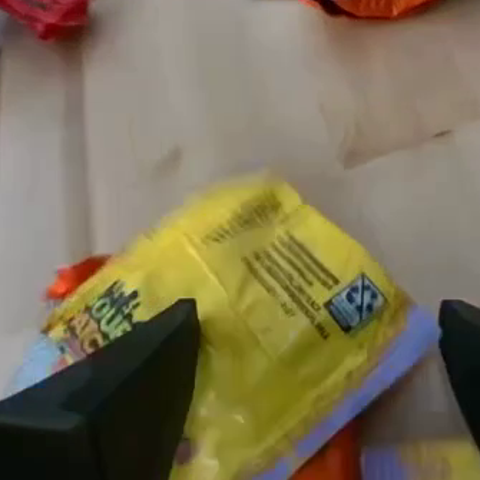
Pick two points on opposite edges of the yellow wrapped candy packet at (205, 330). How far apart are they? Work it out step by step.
Actual size ≈ 6.9 cm
Endpoints: (129, 245), (313, 450)
Size in pixels = √((313 - 129)² + (450 - 245)²) = 275 px
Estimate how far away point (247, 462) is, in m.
0.096
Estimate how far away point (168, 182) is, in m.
0.160
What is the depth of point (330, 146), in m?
0.147
